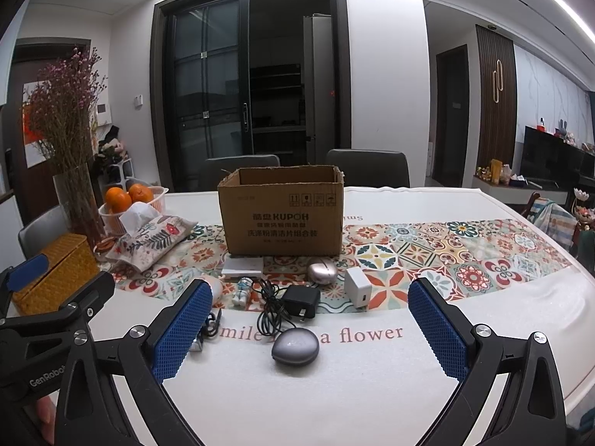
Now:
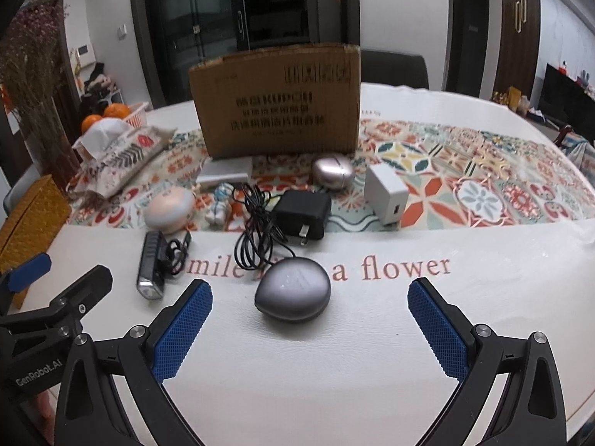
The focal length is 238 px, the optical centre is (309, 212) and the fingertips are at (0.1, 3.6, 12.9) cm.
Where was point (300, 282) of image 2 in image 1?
[300, 341]
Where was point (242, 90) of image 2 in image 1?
[257, 208]
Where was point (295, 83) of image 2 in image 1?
[296, 206]
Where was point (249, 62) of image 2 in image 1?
[264, 188]
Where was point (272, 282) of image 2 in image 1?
[282, 342]
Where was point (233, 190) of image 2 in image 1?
[252, 283]
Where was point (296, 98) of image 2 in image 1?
[297, 217]
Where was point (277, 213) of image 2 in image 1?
[284, 301]
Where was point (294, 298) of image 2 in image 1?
[296, 350]
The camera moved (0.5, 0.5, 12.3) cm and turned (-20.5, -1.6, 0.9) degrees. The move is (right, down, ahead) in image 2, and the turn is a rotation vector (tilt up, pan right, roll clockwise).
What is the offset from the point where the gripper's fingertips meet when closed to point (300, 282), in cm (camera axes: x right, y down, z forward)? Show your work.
Same point in image 1: (300, 341)
Lens distortion: too large to triangulate
Estimated depth ≈ 16.7 cm
Right of the camera = (x − centre x) × depth / focal length = (300 − 309) × 16.7 / 238 = -0.6 cm
Down from the camera = (y − centre y) × depth / focal length = (282 − 212) × 16.7 / 238 = 4.9 cm
From the fingertips = (right, down, depth) − fingertips = (-0.6, 4.9, 16.7) − (0.1, 3.6, 12.9) = (-0.7, 1.3, 3.8) cm
Would closing now pinch that exact spot? no
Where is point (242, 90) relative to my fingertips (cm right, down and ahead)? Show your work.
Same point in image 1: (257, 208)
Lens distortion: too large to triangulate
Estimated depth ≈ 26.8 cm
Right of the camera ≈ -8.6 cm
Down from the camera ≈ -15.7 cm
From the fingertips = (right, down, depth) − fingertips = (-8.6, -15.7, 26.8) − (0.1, 3.6, 12.9) = (-8.7, -19.3, 13.9) cm
Would closing now pinch that exact spot? no
